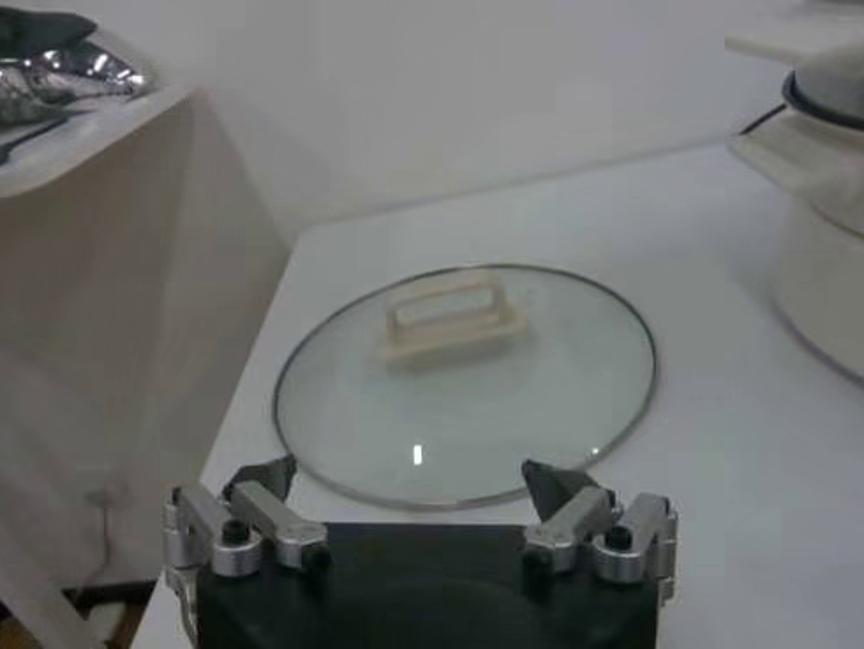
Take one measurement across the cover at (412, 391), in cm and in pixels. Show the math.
True span ~ 27.7 cm
Opposite edges: (272, 406), (658, 367)
Span in pixels = sqrt((658 - 272)**2 + (406 - 367)**2) = 388 px
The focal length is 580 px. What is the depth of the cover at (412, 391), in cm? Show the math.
Distance from the camera = focal length * true span / span in pixels = 580 * 27.7 / 388 = 41.4 cm
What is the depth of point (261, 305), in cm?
82.9
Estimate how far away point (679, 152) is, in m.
0.677
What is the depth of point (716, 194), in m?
0.571
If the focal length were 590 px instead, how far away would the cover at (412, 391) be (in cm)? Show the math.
Distance from the camera = focal length * true span / span in pixels = 590 * 27.7 / 388 = 42.1 cm
